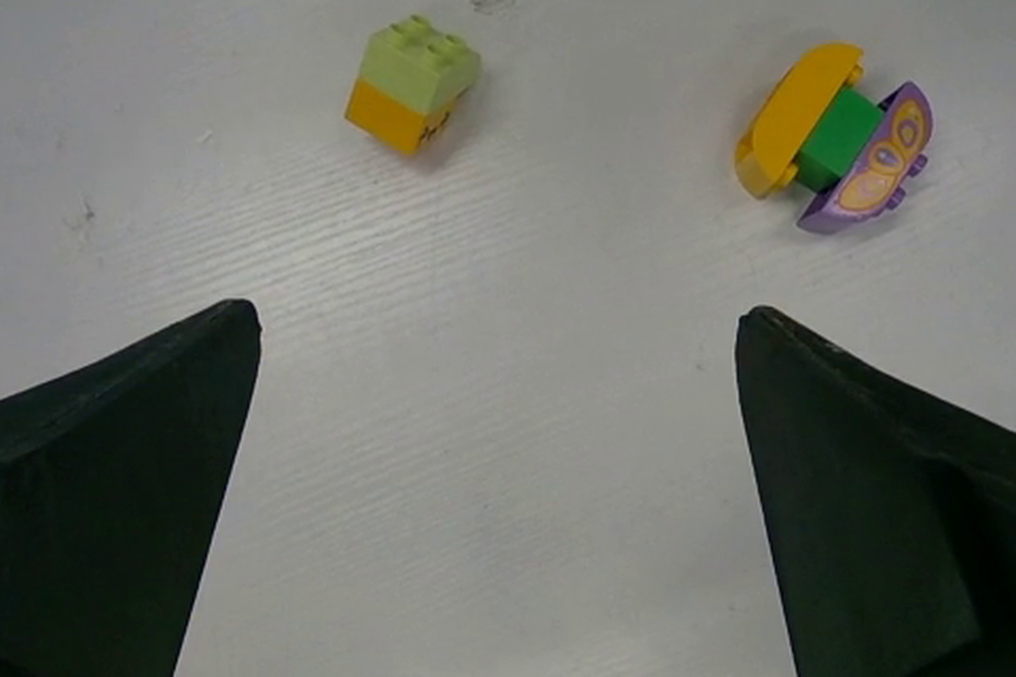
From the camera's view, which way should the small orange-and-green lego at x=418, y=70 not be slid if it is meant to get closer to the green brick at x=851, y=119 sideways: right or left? Left.
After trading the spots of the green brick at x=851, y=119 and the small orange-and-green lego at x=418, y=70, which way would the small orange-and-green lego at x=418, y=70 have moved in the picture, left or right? Right.
